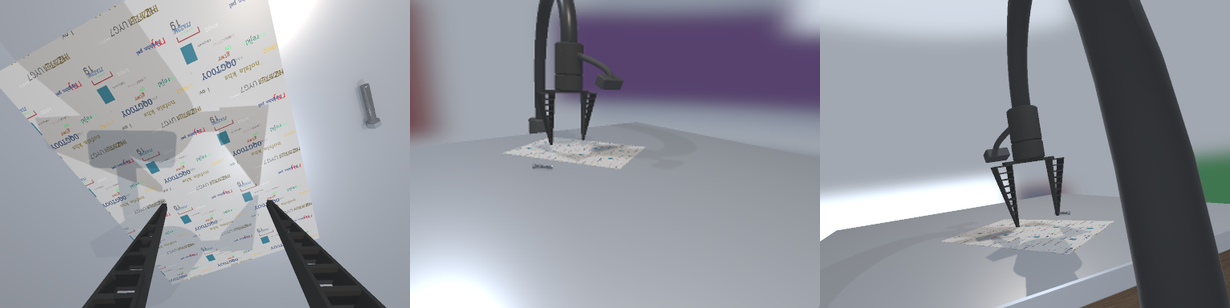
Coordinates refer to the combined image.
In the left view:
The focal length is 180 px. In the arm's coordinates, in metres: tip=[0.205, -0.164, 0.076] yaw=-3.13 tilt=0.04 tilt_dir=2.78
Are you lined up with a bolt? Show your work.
Bolt: at (369, 107)
Going straight down, the gripper lands at: (214, 192)
Error right in the picture ≈ 0.133 m
Error up in the picture ≈ 0.086 m
Picture right, in the arm's axes = (cos(yaw), sin(yaw)) = (cos(-3.13), sin(-3.13)) = (-1.000, -0.012)
Picture up, in the arm's axes = (-sin(yaw), cos(yaw)) = (0.012, -1.000)
Move = error right * picture right + error up * picture up = 0.133 * (-1.000, -0.012) + 0.086 * (0.012, -1.000) = (-0.132, -0.088) m
Goal = tip + move = (0.205, -0.164) + (-0.132, -0.088) = (0.073, -0.252) m
Distance to move = sqrt((-0.132)^2 + (-0.088)^2) = 0.159 m
Lined up (within 0.02 m)? 0.159 >= 0.02, so no
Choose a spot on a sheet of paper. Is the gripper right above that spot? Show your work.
Sheet of paper: at (175, 125)
Going straight down, the gripper lands at: (214, 192)
Error right in the picture ≈ -0.035 m
Error up in the picture ≈ 0.075 m
Picture right, in the arm's axes = (cos(yaw), sin(yaw)) = (cos(-3.13), sin(-3.13)) = (-1.000, -0.012)
Picture up, in the arm's axes = (-sin(yaw), cos(yaw)) = (0.012, -1.000)
Move = error right * picture right + error up * picture up = -0.035 * (-1.000, -0.012) + 0.075 * (0.012, -1.000) = (0.036, -0.075) m
Goal = tip + move = (0.205, -0.164) + (0.036, -0.075) = (0.241, -0.239) m
Distance to move = sqrt(0.036^2 + (-0.075)^2) = 0.083 m
Lined up (within 0.02 m)? 0.083 >= 0.02, so no
